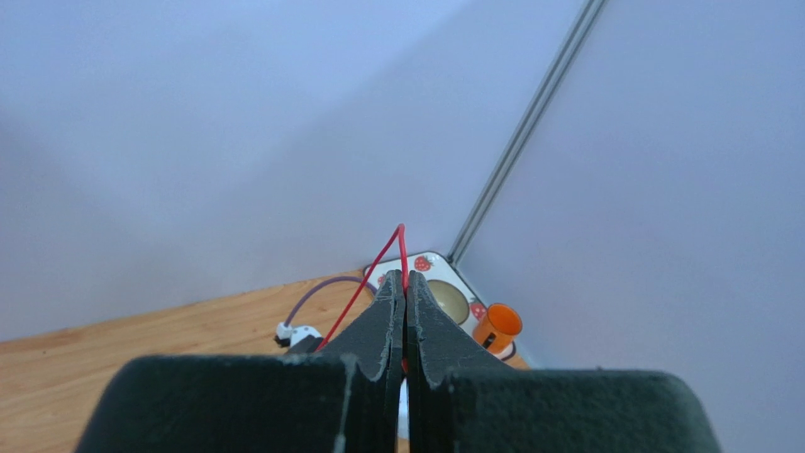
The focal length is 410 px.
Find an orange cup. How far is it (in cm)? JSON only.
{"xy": [499, 328], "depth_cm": 91.8}
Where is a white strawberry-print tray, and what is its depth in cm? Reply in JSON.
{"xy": [429, 262], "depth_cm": 110.9}
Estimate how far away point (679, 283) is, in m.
0.736
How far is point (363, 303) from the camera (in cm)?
93.7
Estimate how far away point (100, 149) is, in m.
0.519
